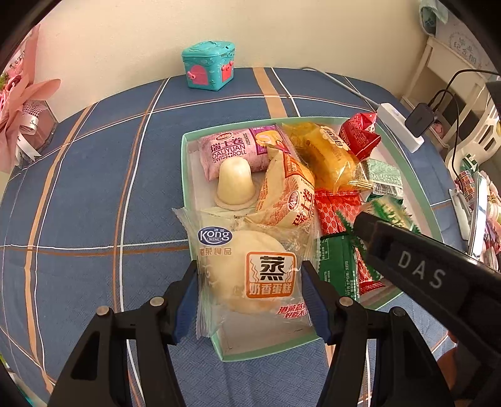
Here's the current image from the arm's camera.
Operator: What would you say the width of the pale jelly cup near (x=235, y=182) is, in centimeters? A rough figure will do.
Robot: 4 cm
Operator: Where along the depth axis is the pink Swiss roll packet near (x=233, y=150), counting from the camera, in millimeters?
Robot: 185 mm
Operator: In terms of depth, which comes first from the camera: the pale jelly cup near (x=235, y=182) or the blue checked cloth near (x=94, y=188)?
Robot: The pale jelly cup
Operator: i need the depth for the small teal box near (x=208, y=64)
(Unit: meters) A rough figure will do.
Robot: 0.24 m
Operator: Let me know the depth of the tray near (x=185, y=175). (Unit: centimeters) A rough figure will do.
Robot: 18 cm
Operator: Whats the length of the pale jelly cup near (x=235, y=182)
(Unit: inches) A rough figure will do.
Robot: 2 in
